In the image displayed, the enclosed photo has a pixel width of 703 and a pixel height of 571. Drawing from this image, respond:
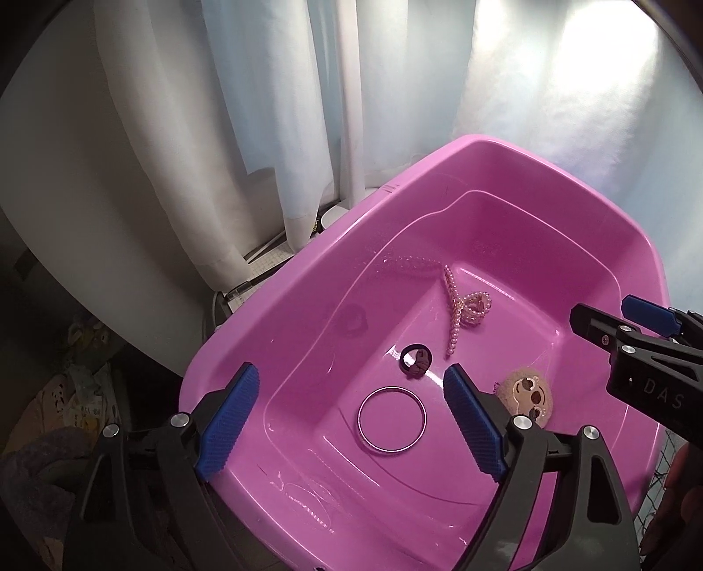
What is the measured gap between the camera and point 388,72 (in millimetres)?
250

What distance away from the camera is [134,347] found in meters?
0.35

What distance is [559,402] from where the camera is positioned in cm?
20.6

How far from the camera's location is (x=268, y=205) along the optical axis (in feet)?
1.25

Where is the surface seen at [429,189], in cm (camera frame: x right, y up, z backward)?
(6.2, 8.5, -20.2)

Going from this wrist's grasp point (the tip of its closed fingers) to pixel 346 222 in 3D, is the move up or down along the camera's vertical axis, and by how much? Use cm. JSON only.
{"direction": "up", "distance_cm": 7.7}

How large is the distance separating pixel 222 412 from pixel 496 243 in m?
0.34

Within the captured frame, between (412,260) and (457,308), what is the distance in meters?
0.10

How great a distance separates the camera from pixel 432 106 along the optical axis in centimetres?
33.9

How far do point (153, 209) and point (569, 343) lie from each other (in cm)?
55.6

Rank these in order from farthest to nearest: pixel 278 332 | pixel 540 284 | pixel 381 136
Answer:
1. pixel 381 136
2. pixel 540 284
3. pixel 278 332

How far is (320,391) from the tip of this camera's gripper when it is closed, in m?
0.11

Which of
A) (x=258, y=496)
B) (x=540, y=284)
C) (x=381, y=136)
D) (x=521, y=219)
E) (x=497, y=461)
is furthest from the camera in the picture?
(x=381, y=136)

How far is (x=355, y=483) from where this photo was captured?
0.726 ft

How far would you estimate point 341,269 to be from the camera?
16.4 cm

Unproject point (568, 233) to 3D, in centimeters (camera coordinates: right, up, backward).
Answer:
(23.9, 6.6, -22.2)

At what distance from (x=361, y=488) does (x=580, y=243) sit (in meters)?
0.35

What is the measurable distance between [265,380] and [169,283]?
30.3 cm

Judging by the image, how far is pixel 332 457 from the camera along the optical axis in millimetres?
238

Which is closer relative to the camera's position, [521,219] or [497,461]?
[497,461]

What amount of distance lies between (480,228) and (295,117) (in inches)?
9.93

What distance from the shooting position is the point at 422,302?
1.069 ft

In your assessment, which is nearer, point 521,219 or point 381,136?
point 521,219

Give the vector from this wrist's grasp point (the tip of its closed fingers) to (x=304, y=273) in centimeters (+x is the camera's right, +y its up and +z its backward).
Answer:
(-2.4, 4.5, -0.8)

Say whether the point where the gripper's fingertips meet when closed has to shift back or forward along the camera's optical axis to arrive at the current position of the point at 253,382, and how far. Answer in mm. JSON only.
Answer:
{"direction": "back", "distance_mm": 24}

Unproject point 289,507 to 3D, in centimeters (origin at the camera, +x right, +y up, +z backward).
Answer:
(-2.7, -9.3, -8.8)

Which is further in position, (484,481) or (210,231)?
(210,231)
